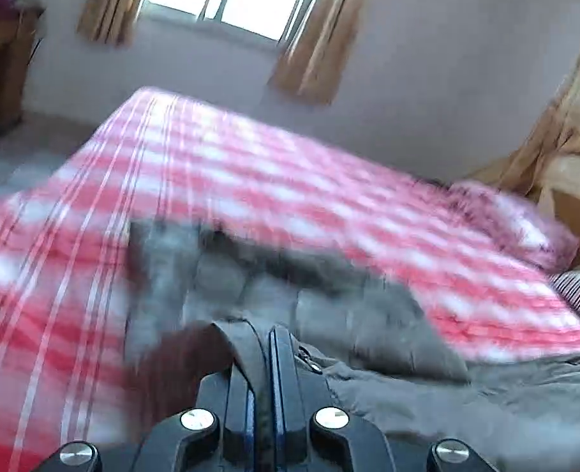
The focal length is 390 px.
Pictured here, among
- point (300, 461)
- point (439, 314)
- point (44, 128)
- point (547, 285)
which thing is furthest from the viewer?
point (44, 128)

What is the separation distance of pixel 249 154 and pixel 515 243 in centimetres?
104.7

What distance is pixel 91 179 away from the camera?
2.030 ft

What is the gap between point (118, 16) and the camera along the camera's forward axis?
177.4cm

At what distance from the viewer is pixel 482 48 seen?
230.0cm

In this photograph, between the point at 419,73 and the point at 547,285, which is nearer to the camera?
the point at 547,285

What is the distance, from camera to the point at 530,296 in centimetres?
104.7

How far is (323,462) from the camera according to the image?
0.237 feet

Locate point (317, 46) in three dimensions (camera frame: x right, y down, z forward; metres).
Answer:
(0.172, -1.078, 2.071)

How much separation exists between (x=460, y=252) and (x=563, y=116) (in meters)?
1.17

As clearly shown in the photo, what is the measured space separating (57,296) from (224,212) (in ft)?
1.25

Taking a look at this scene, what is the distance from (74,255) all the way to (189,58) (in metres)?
1.97

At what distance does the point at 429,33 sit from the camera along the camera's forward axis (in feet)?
7.25

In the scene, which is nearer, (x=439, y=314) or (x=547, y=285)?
(x=439, y=314)

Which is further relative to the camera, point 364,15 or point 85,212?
point 364,15

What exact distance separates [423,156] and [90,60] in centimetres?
226.7

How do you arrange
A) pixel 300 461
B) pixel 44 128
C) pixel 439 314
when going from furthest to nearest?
pixel 44 128
pixel 439 314
pixel 300 461

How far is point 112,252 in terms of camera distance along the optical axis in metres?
0.48

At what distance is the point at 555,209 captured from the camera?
5.205ft

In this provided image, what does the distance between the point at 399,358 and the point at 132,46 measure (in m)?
2.24

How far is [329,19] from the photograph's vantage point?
200.4 centimetres

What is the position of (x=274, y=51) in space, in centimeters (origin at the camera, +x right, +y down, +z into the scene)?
(-7.5, -109.4, 216.0)

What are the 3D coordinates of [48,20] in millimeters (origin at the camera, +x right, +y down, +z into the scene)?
(-1376, -1276, 1725)
